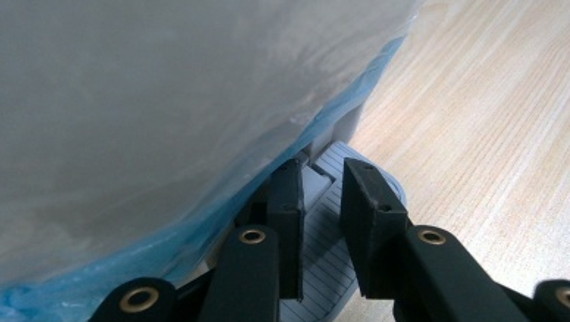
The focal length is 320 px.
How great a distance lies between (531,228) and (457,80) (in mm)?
93

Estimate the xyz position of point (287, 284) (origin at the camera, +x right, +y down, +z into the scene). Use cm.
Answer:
(0.1, 2.8, 7.3)

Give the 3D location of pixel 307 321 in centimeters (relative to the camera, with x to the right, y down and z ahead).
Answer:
(0.7, 4.7, 9.2)

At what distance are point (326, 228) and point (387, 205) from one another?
3.9 centimetres

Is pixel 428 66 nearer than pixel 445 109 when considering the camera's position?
No

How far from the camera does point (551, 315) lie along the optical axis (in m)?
0.04

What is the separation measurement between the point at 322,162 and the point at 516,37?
0.604 ft

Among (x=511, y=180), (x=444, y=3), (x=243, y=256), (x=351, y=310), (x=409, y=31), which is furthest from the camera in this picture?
(x=444, y=3)

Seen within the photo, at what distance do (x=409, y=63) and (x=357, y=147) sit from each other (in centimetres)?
7.7

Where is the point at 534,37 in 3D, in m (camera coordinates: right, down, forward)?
(0.166, -0.082, 0.207)

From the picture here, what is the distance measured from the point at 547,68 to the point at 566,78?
12 millimetres

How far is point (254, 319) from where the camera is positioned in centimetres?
4.5

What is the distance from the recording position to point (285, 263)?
7.2 cm

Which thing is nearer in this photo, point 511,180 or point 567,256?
point 567,256

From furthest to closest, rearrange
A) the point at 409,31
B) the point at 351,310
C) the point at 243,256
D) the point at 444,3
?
the point at 444,3, the point at 409,31, the point at 351,310, the point at 243,256

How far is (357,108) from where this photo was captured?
0.438 feet

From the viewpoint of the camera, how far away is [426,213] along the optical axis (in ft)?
0.42

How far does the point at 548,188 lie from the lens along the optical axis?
134 mm

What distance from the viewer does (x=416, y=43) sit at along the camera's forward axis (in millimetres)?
202

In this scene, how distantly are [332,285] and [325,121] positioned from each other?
0.05 meters

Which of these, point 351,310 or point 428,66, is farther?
point 428,66

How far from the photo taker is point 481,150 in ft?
0.48

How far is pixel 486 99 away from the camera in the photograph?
0.557 feet
